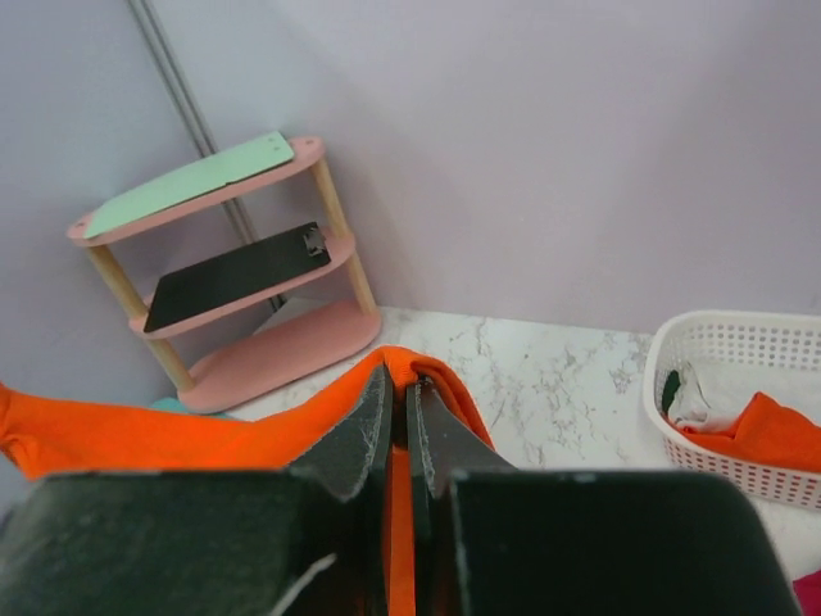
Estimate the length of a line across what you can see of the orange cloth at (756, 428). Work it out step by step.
True size: about 6.3 cm
Edge pixels: (749, 461), (765, 396)
Size in pixels = sqrt((765 - 749)^2 + (461 - 396)^2) = 67 px
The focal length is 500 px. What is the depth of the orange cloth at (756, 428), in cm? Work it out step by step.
Depth = focal length * true size / size in pixels = 500 * 6.3 / 67 = 47.0 cm
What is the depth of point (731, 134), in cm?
56.5
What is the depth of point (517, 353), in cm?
81.0
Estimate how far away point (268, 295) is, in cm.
78.9
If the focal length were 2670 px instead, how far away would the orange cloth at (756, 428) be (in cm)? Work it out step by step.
Depth = focal length * true size / size in pixels = 2670 * 6.3 / 67 = 251.1 cm
